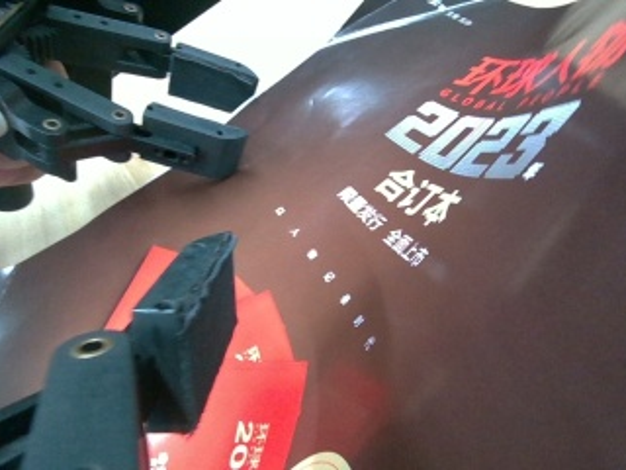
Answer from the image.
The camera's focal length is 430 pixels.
Question: Can you tell if the spot at (x=325, y=339) is more than 70 millimeters away from the camera?
[A] No
[B] Yes
Answer: [B] Yes

Question: Estimate how far from the lens the spot at (x=222, y=230) is.
[A] 291 millimeters
[B] 499 millimeters
[C] 857 millimeters
[D] 170 millimeters
Answer: [D] 170 millimeters

Question: Is the spot at (x=366, y=267) nearer to the point the photo was taken from than the spot at (x=223, y=47)?
[A] Yes
[B] No
Answer: [A] Yes

